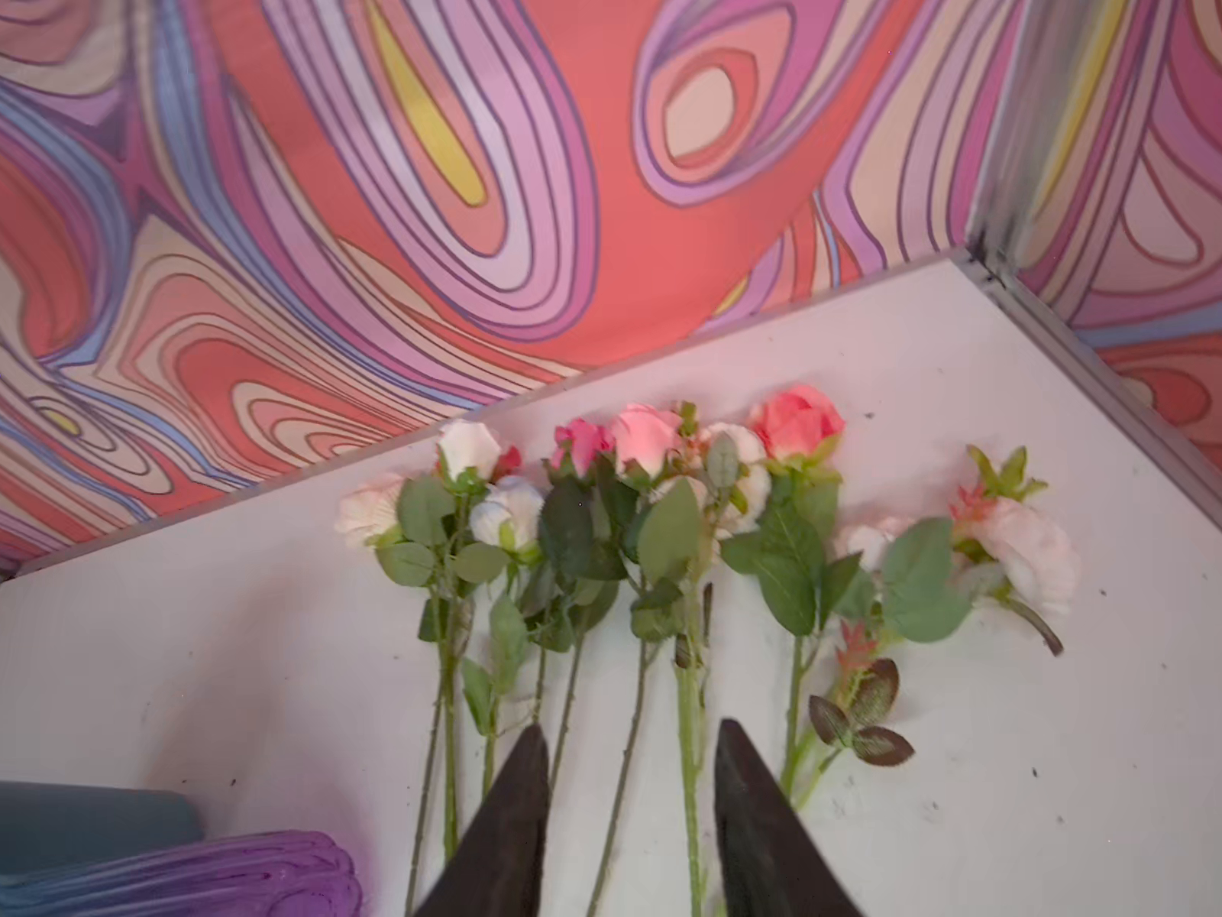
If a printed copy of the photo were rotated by 180 degrees once, where would the white flower at [1020, 536] be, right or left? -> left
Which vertical edge of the picture, right or left, is nearest to the white flower at [1020, 536]? -> right
